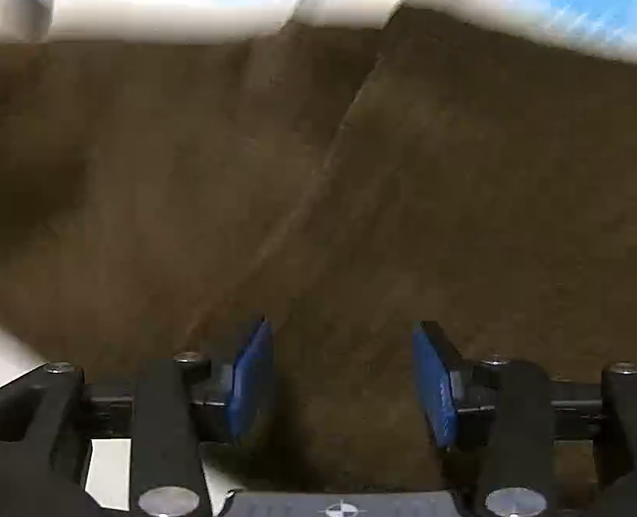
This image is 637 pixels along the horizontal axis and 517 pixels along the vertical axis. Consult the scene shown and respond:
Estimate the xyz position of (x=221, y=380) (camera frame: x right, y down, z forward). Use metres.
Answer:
(-0.016, 0.020, 0.096)

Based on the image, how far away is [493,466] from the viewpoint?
0.221ft

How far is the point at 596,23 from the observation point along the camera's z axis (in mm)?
340

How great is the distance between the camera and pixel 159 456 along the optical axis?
71 mm

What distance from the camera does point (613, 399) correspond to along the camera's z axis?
0.266ft

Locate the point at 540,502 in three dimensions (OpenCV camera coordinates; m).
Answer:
(0.024, 0.028, 0.059)

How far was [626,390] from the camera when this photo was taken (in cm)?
8.3

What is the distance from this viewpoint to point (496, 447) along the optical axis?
2.82 inches

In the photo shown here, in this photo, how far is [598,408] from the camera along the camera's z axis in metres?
0.085

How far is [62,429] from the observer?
0.075 metres

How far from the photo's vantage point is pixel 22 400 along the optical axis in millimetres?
83
